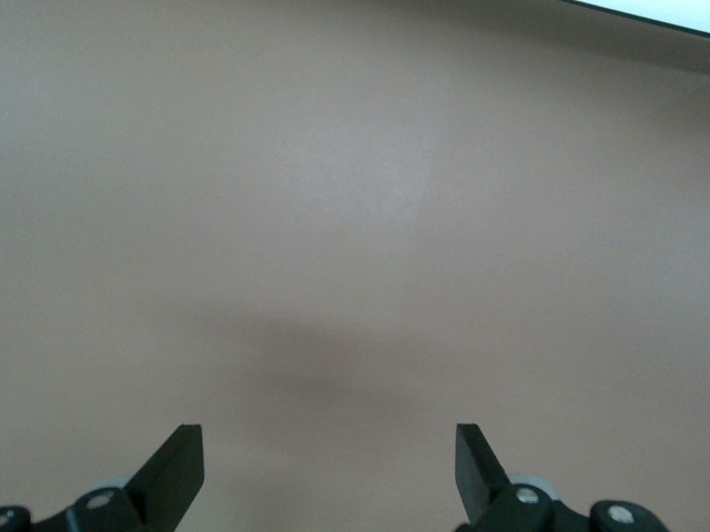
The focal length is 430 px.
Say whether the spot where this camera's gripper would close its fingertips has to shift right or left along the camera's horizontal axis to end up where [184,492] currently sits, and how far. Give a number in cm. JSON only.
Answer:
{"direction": "left", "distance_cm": 4.5}

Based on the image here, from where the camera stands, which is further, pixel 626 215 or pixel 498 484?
pixel 626 215

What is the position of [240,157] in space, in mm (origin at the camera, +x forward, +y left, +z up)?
(593, 164, 156)

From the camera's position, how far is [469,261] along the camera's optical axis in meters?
0.61

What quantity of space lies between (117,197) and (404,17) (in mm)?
468

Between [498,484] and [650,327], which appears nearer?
[498,484]

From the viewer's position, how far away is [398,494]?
25.61 inches

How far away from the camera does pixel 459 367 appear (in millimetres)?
630

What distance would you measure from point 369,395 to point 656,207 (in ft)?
1.61

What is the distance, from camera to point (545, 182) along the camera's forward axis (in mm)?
599

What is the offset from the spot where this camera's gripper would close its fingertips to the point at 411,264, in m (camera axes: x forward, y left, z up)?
(0.446, -0.085, 0.071)

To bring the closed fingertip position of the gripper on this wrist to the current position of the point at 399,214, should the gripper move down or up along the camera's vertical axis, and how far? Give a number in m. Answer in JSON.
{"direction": "up", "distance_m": 0.141}

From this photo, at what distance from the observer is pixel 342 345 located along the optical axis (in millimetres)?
625

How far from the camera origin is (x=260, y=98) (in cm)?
58.3

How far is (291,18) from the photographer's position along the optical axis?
57.3cm

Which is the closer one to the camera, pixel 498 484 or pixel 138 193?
pixel 498 484

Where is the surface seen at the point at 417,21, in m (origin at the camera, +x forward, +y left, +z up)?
(0.575, -0.080, 0.336)

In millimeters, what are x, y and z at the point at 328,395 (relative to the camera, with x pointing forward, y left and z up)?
(633, 44, -183)

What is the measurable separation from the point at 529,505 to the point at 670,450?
723mm

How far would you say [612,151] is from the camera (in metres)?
0.60

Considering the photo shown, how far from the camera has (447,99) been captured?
0.58 metres

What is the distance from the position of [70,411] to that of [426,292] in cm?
55.6

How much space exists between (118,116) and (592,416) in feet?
2.65

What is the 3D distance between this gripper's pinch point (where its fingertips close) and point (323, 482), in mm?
549

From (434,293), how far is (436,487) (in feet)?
0.98
